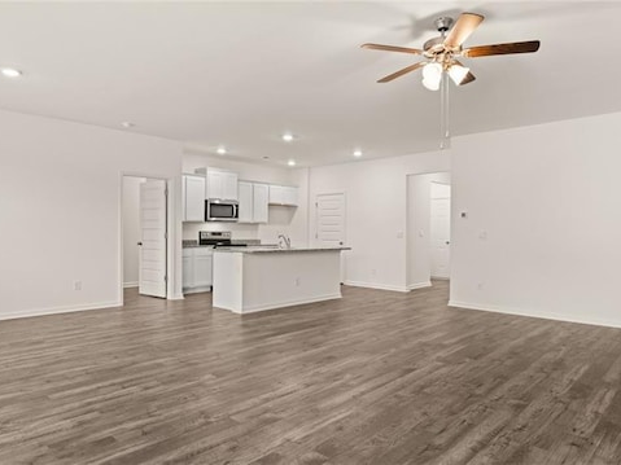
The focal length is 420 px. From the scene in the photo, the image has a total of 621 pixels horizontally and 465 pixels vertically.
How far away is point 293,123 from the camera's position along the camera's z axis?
5731mm

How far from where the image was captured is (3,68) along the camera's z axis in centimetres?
388

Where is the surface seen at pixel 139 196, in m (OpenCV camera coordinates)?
(-3.33, -0.71, 8.16)

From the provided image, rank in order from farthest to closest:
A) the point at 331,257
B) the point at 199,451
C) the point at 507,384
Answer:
the point at 331,257, the point at 507,384, the point at 199,451

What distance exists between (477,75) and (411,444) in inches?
130

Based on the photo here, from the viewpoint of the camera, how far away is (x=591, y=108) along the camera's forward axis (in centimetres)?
498

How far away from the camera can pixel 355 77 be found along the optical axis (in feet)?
13.1

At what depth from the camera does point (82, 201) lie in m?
5.95

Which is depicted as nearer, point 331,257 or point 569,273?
point 569,273

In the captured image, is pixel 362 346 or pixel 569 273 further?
pixel 569 273

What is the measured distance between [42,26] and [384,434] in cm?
364

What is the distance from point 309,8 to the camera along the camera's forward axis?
2.75 m

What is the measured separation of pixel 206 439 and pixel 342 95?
11.7 feet

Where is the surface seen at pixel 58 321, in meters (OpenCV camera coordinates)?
(-3.13, 1.11, 5.21)

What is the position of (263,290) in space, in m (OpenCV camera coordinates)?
(-0.68, 0.85, 6.13)

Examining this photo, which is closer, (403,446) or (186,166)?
(403,446)

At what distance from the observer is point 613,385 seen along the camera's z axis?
3.22 m

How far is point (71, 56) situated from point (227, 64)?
1.31 metres

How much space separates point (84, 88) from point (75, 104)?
694 millimetres

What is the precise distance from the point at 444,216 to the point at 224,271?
247 inches

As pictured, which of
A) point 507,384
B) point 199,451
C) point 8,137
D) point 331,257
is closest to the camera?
point 199,451

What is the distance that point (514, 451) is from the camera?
2.23 m

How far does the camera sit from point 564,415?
2.68 m
